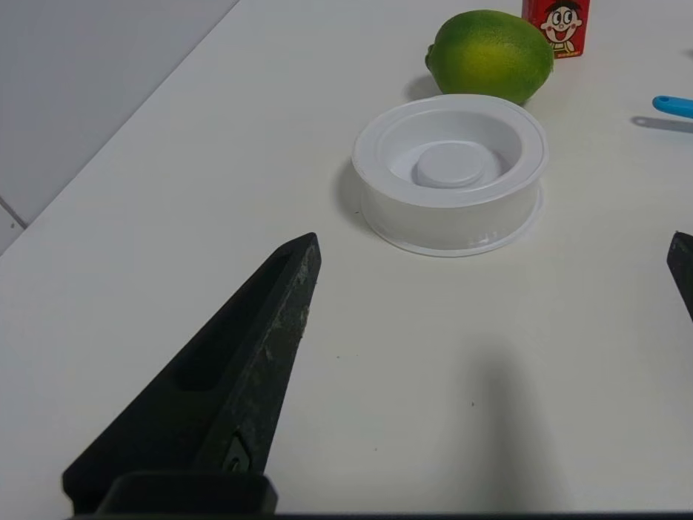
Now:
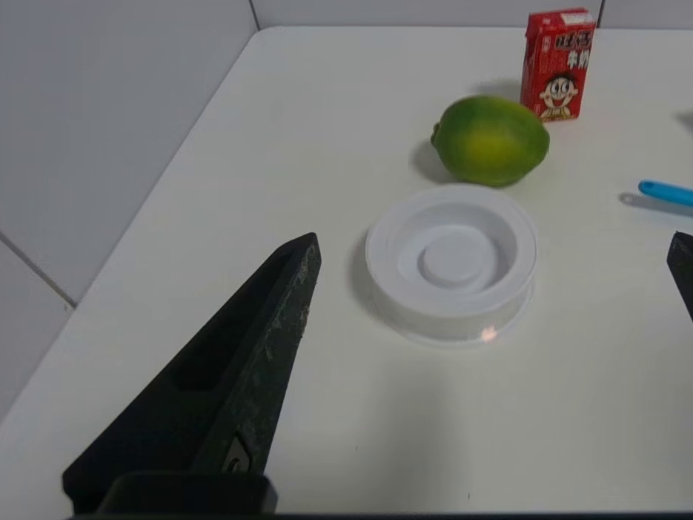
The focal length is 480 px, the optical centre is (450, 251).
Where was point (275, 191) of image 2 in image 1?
[257, 122]
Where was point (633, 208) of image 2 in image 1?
[647, 129]
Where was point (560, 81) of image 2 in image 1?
[562, 11]
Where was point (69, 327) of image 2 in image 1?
[14, 248]
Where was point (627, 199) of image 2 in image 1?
[640, 122]
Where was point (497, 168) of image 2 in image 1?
[497, 79]
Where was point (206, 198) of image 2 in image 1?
[182, 129]
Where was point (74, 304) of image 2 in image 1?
[24, 225]
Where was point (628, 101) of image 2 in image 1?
[634, 41]
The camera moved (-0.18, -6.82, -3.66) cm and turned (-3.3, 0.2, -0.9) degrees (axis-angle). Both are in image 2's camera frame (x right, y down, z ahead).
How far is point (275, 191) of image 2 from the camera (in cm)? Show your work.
Same point in image 1: (257, 122)
Lens distortion: small
With the camera's turn undone = (257, 122) rotated by (3.3, -0.2, 0.9) degrees = (254, 89)
Disparity in y = 89 − 191 = -102 px
Pixels from centre = 89 − 251 = -162 px
Depth = (focal length × move down − pixels from centre × move ahead) / disparity = (480 × (-6.82) − (-162) × (-3.66)) / (-102) = (-3273.6 − 592.92) / (-102) = -3866.52 / (-102) = 37.9 cm
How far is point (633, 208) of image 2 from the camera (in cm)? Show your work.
Same point in image 1: (647, 129)
Lens distortion: small
With the camera's turn undone = (647, 129) rotated by (3.3, -0.2, 0.9) degrees = (650, 102)
Disparity in y = 102 − 208 = -106 px
Pixels from centre = 102 − 251 = -149 px
Depth = (focal length × move down − pixels from centre × move ahead) / disparity = (480 × (-6.82) − (-149) × (-3.66)) / (-106) = (-3273.6 − 545.34) / (-106) = -3818.94 / (-106) = 36.0 cm
